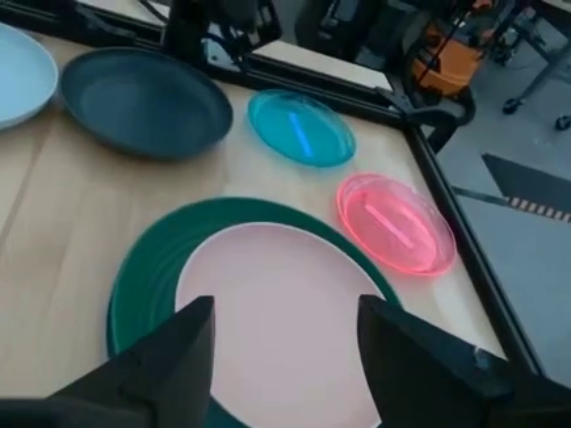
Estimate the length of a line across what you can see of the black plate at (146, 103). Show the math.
Real size ~ 18.9 cm
Edge pixels: (61, 82), (230, 124)
Size in pixels = sqrt((230 - 61)**2 + (124 - 82)**2) = 174 px
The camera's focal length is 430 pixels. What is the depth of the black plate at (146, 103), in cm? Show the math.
Depth = focal length * real size / size in pixels = 430 * 18.9 / 174 = 46.7 cm
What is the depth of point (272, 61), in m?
0.650
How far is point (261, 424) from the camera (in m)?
0.294
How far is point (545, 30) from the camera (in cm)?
360.8
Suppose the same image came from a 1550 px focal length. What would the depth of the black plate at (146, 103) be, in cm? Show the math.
Depth = focal length * real size / size in pixels = 1550 * 18.9 / 174 = 168.4 cm
